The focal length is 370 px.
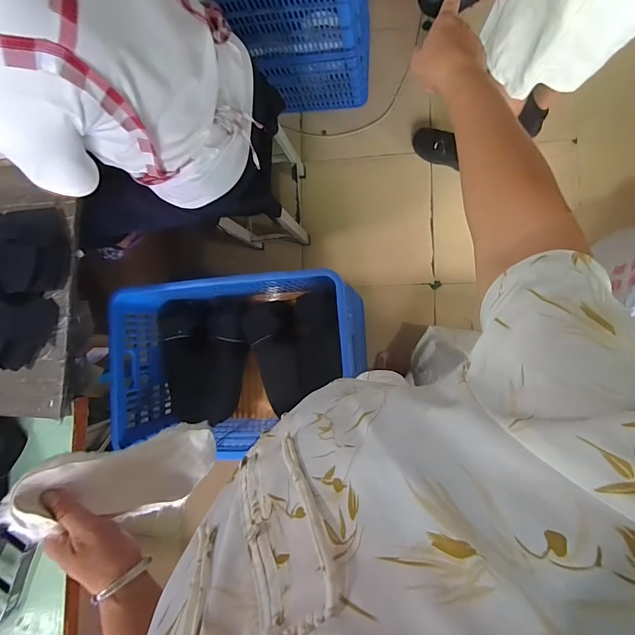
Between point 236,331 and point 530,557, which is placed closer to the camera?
point 530,557

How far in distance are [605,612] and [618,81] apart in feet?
5.17

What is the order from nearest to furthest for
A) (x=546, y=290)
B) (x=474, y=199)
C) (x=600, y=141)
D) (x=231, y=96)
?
(x=546, y=290)
(x=474, y=199)
(x=231, y=96)
(x=600, y=141)

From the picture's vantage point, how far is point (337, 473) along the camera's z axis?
0.906ft

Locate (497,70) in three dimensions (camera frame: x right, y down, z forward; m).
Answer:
(0.385, -0.530, 0.754)

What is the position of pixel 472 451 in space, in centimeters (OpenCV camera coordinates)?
(9.1, 7.8, 21.8)

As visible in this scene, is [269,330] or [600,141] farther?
[600,141]

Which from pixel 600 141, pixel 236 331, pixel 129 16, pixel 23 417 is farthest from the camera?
pixel 600 141

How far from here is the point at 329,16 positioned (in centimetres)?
97.0

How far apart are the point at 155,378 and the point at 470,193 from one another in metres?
0.99

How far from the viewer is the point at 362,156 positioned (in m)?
1.40

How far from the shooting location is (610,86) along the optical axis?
1135mm

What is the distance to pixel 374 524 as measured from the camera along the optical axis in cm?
23.3

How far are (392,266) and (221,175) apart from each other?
89.3 cm

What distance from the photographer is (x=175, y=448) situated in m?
0.53

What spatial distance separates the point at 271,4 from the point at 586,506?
1234 mm

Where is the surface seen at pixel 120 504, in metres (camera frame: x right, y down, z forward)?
(-0.230, 0.217, 0.448)

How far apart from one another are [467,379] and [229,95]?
688mm

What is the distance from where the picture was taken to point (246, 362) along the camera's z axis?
1117 mm

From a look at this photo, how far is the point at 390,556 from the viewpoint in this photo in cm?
21.6

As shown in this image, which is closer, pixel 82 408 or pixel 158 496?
pixel 158 496

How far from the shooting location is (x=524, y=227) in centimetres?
31.7

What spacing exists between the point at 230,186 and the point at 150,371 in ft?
1.93
